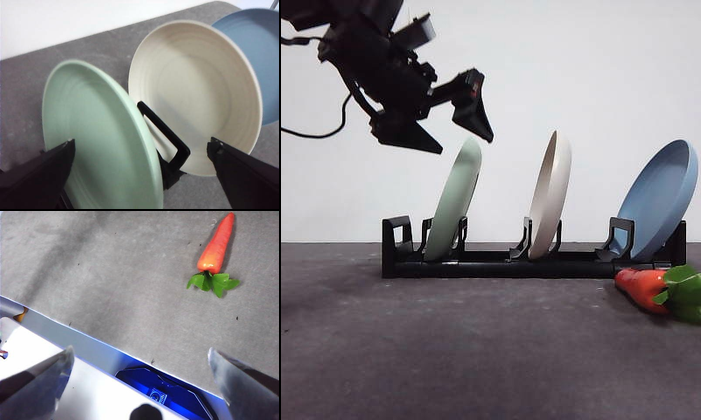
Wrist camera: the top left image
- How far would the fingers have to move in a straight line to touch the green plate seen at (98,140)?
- Approx. 11.0 cm.
